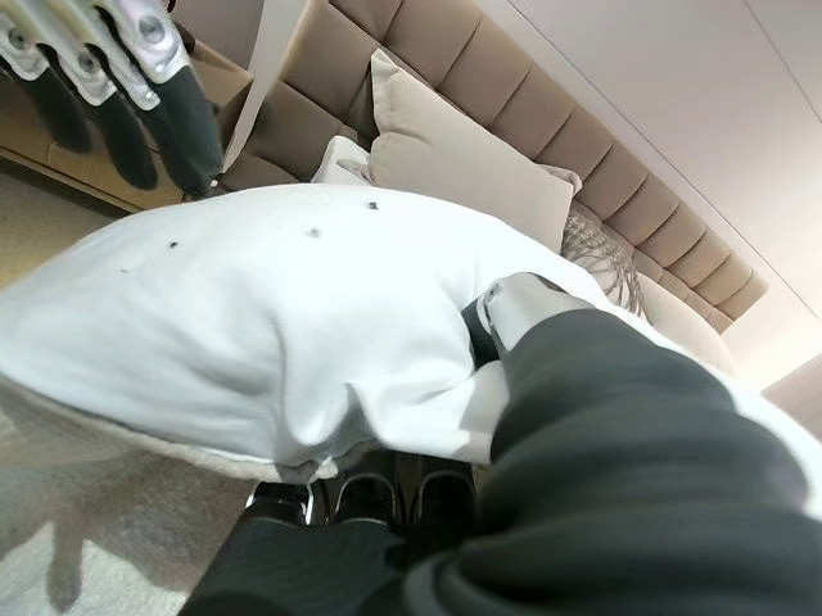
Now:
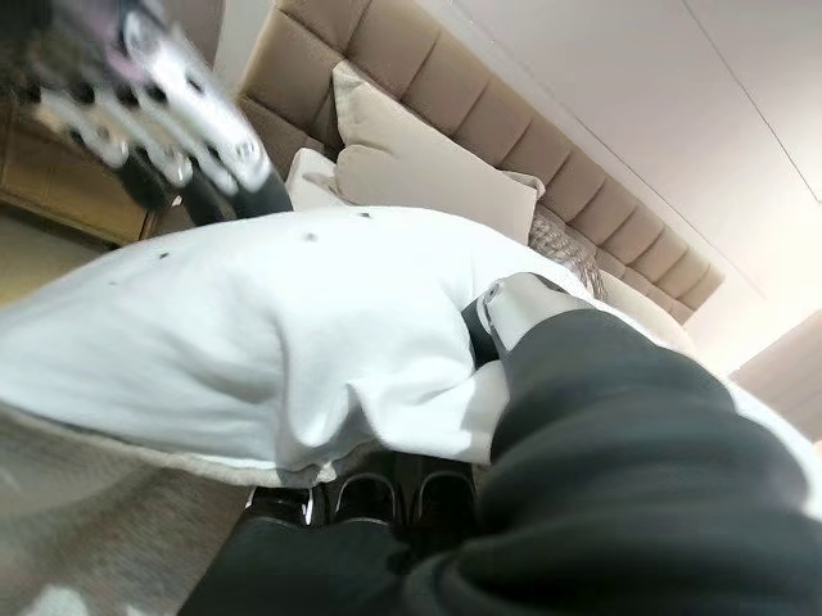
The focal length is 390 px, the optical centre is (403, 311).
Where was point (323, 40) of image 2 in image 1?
[361, 27]
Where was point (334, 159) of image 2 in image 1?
[368, 148]
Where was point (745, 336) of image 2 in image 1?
[787, 349]
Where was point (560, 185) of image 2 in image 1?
[598, 181]
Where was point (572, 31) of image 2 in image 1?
[619, 21]
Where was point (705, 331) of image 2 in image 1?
[745, 342]
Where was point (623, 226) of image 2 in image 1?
[663, 227]
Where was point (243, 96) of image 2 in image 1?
[280, 82]
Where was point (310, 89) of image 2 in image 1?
[347, 76]
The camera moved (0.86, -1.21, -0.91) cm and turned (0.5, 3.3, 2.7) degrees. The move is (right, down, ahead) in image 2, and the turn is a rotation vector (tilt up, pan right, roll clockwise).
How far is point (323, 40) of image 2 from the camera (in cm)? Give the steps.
In image 1: (361, 27)
Lens distortion: small
Corrected for the turn = (361, 27) rotated by (-0.5, -3.3, -2.7) degrees = (325, 33)
Parallax in y = 33 - 40 = -7 px, too small to triangulate
Depth by eye ~ 93.5 cm
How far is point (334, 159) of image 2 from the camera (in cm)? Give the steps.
In image 1: (368, 148)
Lens distortion: small
Corrected for the turn = (368, 148) rotated by (-0.5, -3.3, -2.7) degrees = (338, 153)
Parallax in y = 153 - 159 = -6 px, too small to triangulate
Depth by eye ~ 99.5 cm
